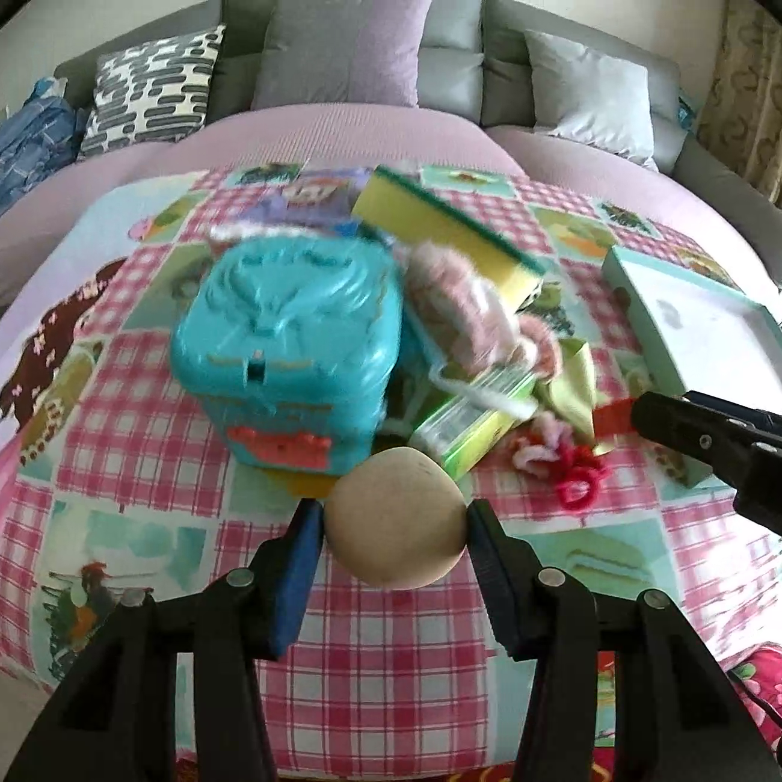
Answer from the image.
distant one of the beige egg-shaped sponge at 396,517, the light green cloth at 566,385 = The light green cloth
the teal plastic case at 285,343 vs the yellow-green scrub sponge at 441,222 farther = The yellow-green scrub sponge
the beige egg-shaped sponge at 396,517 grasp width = 1.8 in
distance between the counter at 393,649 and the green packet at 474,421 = 4.0 in
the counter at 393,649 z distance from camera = 5.2 in
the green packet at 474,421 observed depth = 5.7 in
